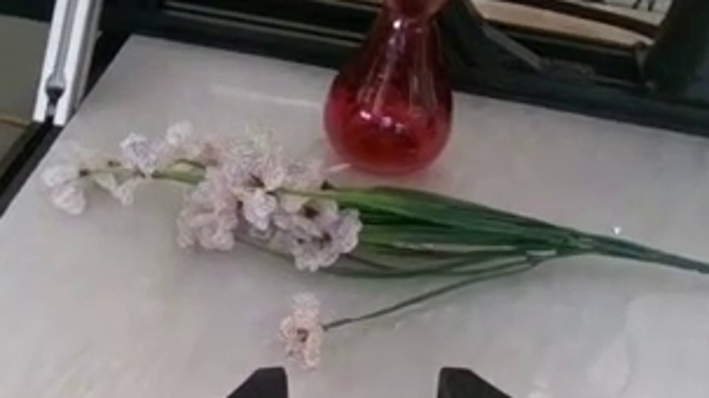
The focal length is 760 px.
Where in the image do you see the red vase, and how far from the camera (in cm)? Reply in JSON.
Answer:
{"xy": [389, 97], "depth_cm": 38.5}

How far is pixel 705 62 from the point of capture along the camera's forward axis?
1.557 ft

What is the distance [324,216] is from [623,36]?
322 mm

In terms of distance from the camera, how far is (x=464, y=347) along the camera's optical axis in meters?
0.326

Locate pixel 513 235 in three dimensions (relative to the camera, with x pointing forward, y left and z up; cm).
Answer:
(35.1, -7.1, -1.7)

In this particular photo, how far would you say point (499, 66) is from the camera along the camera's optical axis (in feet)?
1.585

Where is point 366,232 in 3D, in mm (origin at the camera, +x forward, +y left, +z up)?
(343, -4, -16)

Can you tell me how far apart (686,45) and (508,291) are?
0.218 metres

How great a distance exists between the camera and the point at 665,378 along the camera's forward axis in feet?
1.085

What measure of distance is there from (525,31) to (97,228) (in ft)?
1.063

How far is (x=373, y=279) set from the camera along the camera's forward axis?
34.7cm

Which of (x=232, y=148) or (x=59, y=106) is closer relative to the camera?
(x=232, y=148)

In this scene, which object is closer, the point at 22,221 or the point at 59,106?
the point at 22,221

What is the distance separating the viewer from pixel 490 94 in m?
0.492

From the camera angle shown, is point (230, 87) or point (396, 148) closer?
point (396, 148)

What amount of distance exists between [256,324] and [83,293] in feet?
0.252

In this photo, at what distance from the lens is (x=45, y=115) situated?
41.1 centimetres

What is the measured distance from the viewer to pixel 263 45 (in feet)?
1.602
